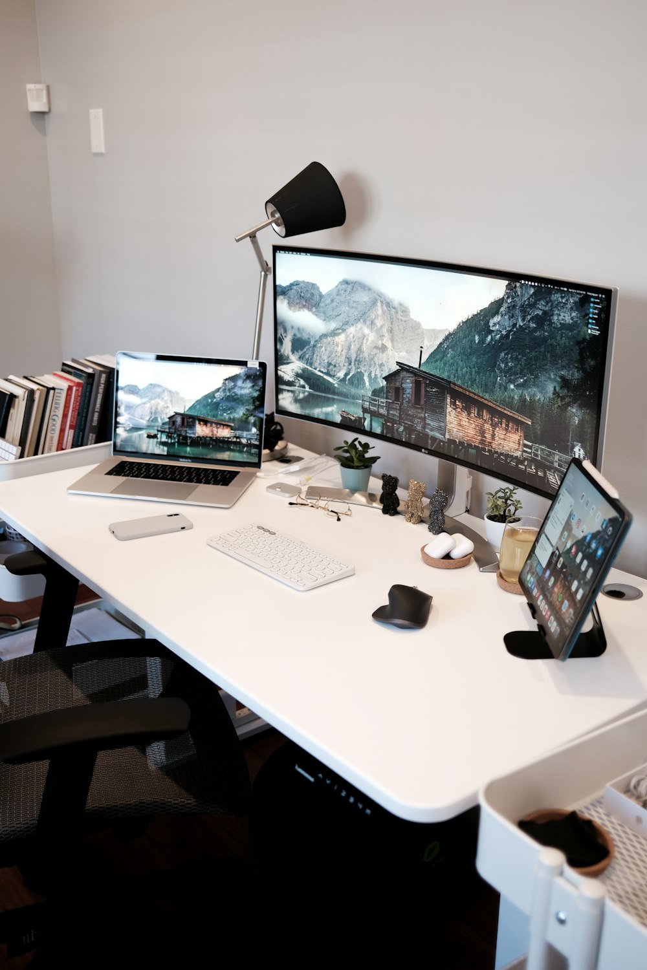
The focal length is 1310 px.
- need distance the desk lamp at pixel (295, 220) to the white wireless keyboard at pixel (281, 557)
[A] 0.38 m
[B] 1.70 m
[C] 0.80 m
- C
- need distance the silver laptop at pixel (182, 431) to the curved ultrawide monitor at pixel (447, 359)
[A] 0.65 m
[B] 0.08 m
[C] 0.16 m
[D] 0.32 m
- A
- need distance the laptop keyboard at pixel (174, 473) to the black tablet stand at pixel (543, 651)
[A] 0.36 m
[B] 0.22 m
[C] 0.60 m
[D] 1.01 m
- D
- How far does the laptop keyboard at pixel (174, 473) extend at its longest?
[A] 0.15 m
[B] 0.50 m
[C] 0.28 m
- C
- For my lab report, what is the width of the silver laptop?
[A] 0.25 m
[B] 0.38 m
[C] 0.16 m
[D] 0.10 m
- B
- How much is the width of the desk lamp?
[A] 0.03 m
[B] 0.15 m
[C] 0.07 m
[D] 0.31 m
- B
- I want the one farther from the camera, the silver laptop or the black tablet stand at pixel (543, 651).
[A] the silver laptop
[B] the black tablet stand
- A
